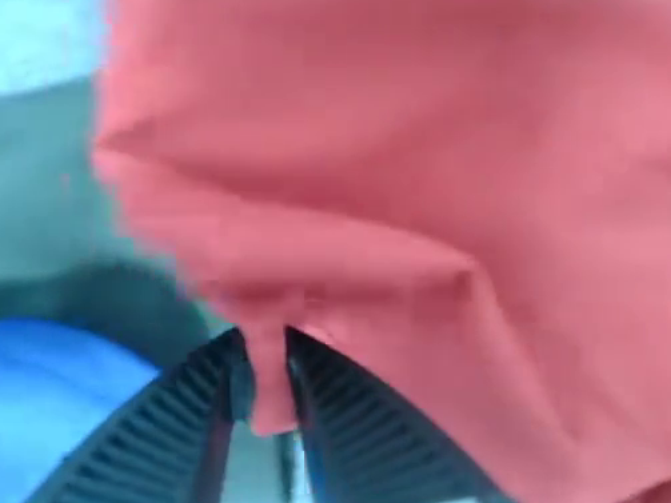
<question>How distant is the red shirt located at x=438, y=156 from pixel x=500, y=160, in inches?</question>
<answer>0.6 inches.</answer>
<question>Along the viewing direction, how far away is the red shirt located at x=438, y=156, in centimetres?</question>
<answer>14.1 centimetres.</answer>
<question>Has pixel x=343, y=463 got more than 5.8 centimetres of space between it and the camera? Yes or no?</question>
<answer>Yes.</answer>
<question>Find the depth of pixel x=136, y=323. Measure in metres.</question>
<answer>0.152 metres.</answer>
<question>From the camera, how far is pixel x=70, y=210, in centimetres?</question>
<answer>14.1 centimetres.</answer>
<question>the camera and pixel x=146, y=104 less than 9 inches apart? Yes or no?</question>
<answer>Yes.</answer>
